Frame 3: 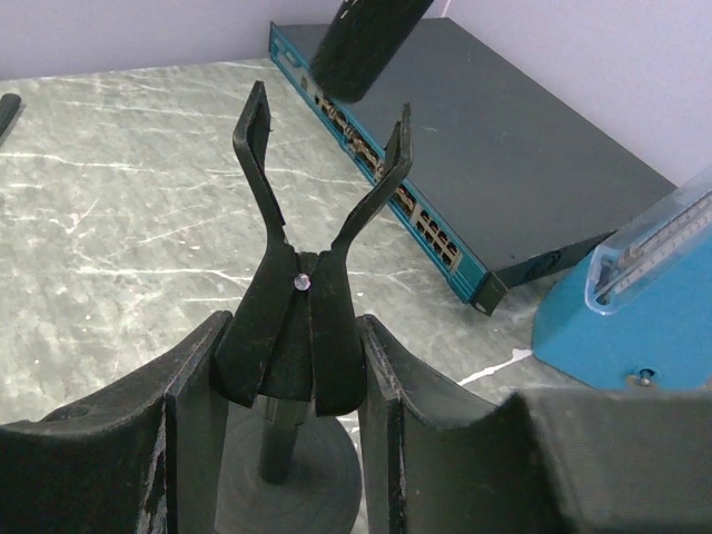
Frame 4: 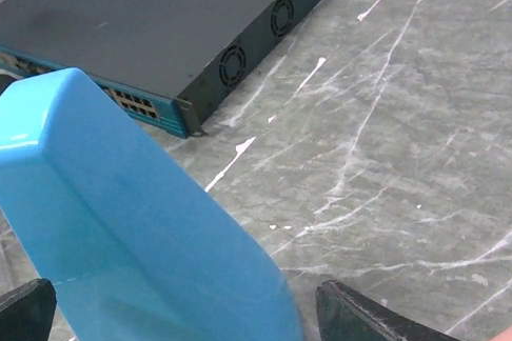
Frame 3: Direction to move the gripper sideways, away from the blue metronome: left.
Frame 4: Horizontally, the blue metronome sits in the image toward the left.
